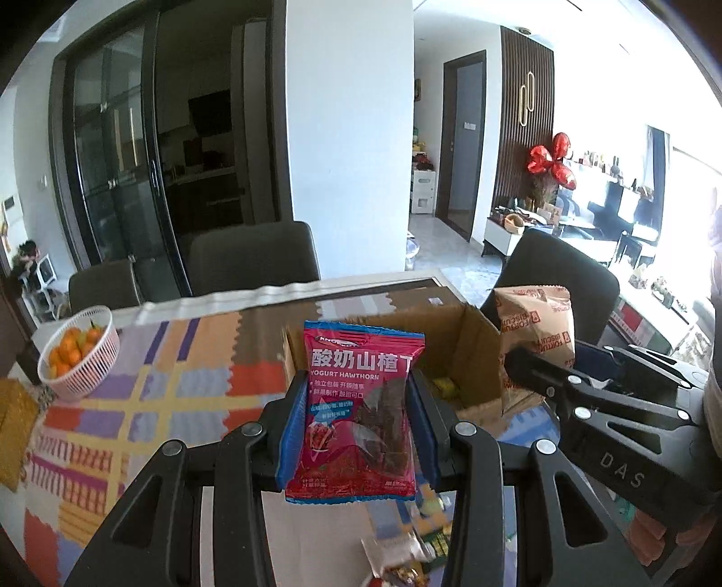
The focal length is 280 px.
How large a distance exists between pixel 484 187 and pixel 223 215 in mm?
2887

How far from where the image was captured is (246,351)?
47.0 cm

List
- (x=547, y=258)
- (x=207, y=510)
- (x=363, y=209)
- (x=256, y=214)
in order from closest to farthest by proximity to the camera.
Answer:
(x=207, y=510)
(x=547, y=258)
(x=363, y=209)
(x=256, y=214)

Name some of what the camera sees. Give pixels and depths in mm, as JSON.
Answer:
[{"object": "open cardboard box", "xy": [469, 348], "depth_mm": 339}, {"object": "red yogurt hawthorn packet", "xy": [361, 407], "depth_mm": 106}]

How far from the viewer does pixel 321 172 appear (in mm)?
1180

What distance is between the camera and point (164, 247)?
131.7cm

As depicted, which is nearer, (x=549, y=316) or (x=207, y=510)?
(x=549, y=316)

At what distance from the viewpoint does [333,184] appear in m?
1.23

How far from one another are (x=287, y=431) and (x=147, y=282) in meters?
1.92

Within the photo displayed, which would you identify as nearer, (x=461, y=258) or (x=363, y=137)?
(x=363, y=137)

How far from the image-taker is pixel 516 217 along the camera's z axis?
1.94 meters

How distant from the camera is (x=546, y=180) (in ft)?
6.30

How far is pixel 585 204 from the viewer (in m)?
2.46

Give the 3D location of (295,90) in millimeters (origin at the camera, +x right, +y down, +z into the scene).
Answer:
(-272, -944, 919)

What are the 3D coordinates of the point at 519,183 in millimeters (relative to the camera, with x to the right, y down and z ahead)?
(1508, -1149, 2078)

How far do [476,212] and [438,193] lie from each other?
959 millimetres

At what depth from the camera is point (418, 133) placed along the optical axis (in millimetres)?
3340

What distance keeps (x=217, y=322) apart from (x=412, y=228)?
281.6cm
